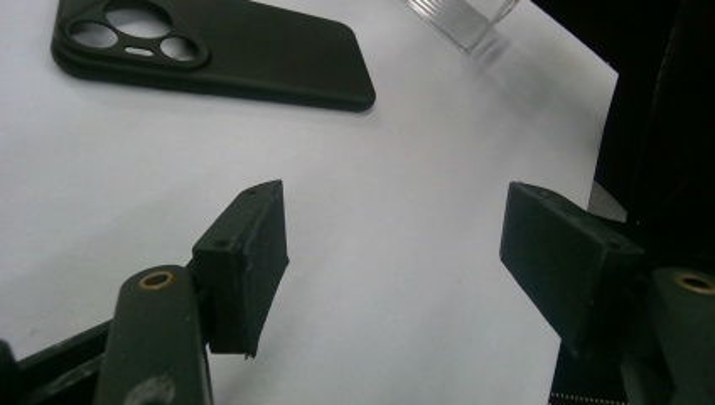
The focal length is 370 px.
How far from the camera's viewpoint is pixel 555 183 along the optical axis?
0.290 m

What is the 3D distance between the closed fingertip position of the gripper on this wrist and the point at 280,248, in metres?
0.035

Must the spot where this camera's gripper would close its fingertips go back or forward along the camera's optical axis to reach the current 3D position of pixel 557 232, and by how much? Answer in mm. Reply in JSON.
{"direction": "back", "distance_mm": 28}

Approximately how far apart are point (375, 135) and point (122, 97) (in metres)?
0.135

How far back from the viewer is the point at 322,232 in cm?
18.0

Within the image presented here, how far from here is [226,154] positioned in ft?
0.584

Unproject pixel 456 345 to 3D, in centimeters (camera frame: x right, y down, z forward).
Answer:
(4.8, 7.0, 18.0)

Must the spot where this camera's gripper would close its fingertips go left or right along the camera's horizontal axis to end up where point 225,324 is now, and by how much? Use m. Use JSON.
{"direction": "left", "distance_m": 0.037}

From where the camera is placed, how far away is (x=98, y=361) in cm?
6.1

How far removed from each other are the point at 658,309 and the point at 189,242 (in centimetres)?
15.0

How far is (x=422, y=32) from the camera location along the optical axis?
1.035ft

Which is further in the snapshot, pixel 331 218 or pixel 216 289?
pixel 331 218

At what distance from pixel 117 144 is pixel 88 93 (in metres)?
0.030

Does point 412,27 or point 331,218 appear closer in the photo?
point 331,218

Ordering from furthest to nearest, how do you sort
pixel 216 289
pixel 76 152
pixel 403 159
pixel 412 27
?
pixel 412 27, pixel 403 159, pixel 76 152, pixel 216 289

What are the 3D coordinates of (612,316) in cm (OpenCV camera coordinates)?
(5.1, 2.3, 7.3)

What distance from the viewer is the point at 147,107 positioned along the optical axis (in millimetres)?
173

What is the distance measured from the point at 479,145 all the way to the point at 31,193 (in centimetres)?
25.4

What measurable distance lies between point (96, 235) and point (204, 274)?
95 mm

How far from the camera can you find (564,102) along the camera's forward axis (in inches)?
14.44

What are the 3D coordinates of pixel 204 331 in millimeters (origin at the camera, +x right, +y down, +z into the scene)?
(-31, 26, 73)

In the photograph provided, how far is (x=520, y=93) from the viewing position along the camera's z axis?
33.7 centimetres

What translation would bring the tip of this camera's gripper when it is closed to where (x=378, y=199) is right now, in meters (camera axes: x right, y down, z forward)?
(0.002, -0.004, 0.093)

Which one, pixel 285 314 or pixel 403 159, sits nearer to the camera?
pixel 285 314

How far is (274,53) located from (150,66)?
0.068 metres

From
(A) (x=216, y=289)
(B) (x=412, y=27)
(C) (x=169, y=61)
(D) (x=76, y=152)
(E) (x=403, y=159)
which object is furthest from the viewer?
(B) (x=412, y=27)

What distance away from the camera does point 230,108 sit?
0.192m
